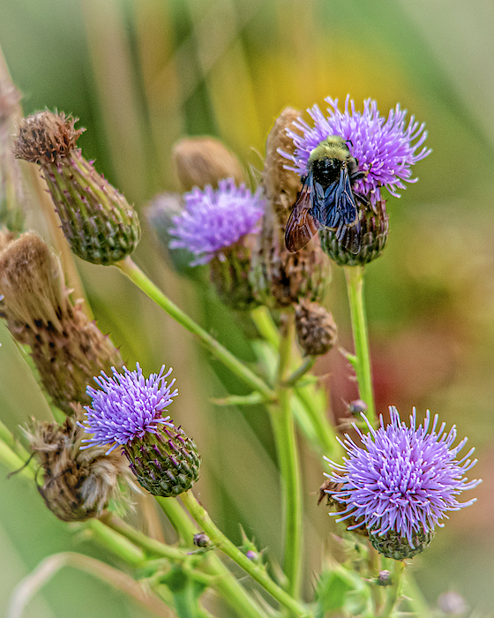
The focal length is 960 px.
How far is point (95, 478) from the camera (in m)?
0.118
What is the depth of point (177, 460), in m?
0.112
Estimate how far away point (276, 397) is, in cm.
13.1
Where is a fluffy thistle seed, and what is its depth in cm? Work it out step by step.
Location: (270, 247)
Opposite edges: (280, 113), (289, 305)
Span in pixels = sqrt((289 - 280)**2 + (305 - 113)**2) = 192 px
True span ~ 2.6 cm
Depth = focal length * true span / span in pixels = 960 * 2.6 / 192 = 13.0 cm
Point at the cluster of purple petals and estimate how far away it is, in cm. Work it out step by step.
Location: (402, 477)
Opposite edges: (328, 493), (475, 461)
Span in pixels = sqrt((475 - 328)**2 + (493 - 461)**2) = 150 px
True span ~ 1.7 cm
Depth = focal length * true span / span in pixels = 960 * 1.7 / 150 = 10.9 cm
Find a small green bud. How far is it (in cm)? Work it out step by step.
Location: (79, 190)
Opposite edges: (30, 116), (122, 259)
Span in pixels = sqrt((122 - 30)**2 + (259 - 116)**2) = 170 px
True span ~ 2.3 cm
Depth = focal length * true span / span in pixels = 960 * 2.3 / 170 = 13.0 cm
